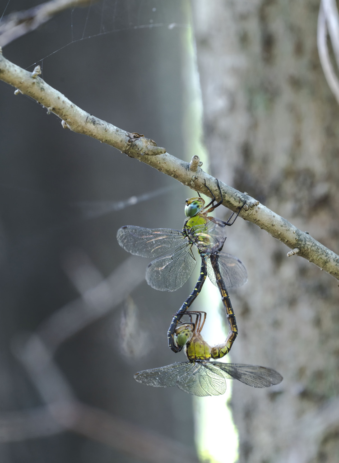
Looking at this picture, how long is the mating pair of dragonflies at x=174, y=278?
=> approximately 10.0 cm
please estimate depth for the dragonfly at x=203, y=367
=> approximately 24.5 cm
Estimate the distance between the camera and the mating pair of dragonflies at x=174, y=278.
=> approximately 25.8 cm
